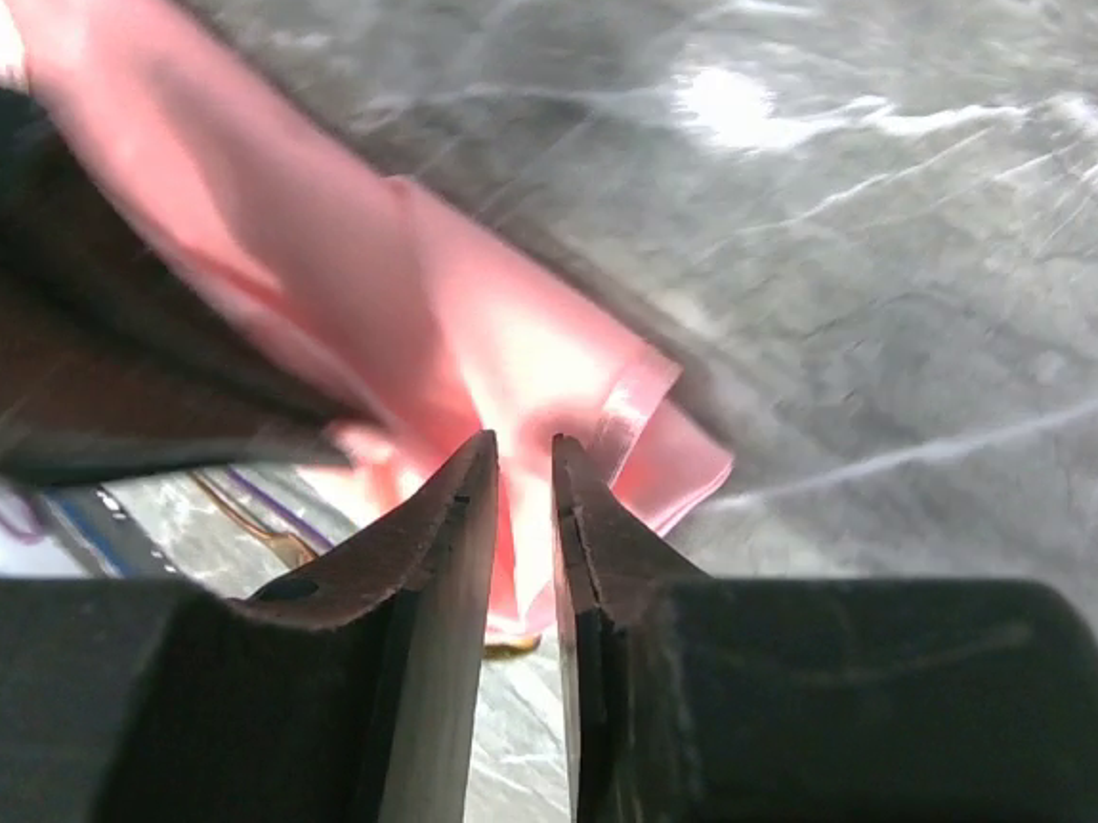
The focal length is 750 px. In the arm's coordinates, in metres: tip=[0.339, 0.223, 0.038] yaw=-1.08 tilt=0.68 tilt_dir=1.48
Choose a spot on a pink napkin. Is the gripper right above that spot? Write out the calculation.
Pink napkin: at (344, 268)
Where the gripper would land: (564, 416)
Gap right in the picture ≈ -0.068 m
Gap up in the picture ≈ 0.018 m
Picture right, in the arm's axes = (cos(yaw), sin(yaw)) = (cos(-1.08), sin(-1.08)) = (0.471, -0.882)
Picture up, in the arm's axes = (-sin(yaw), cos(yaw)) = (0.882, 0.471)
Move = gap right × picture right + gap up × picture up = -0.068 × (0.471, -0.882) + 0.018 × (0.882, 0.471) = (-0.016, 0.068) m
New position = tip + move = (0.339, 0.223) + (-0.016, 0.068) = (0.323, 0.291) m
Distance to move = √((-0.016)² + 0.068²) = 0.070 m
Lined up (within 0.02 m)? 0.070 ≥ 0.02, so no
